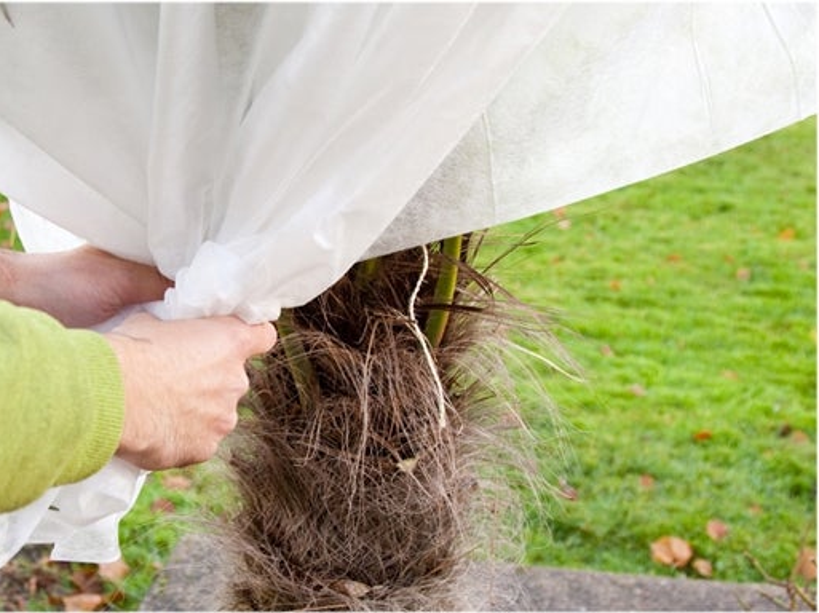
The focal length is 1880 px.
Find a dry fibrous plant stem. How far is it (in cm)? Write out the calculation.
Location: (375, 444)
Edge pixels: (321, 607), (449, 240)
Size in the image = √((449 − 321)² + (607 − 240)²) = 389 px
Actual size ≈ 25.0 cm
Depth = focal length × actual size / size in the image = 1880 × 25.0 / 389 = 120.8 cm
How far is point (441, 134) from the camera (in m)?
0.996
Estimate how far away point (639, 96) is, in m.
1.039
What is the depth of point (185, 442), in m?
1.024
